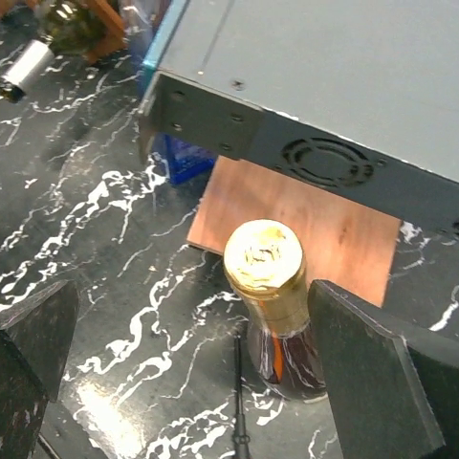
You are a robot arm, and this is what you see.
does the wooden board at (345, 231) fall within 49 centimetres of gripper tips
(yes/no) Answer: Yes.
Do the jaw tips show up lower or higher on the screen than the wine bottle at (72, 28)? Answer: Lower.
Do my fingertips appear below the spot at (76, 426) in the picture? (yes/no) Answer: No.
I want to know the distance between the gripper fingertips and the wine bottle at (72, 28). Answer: 41.3 centimetres.
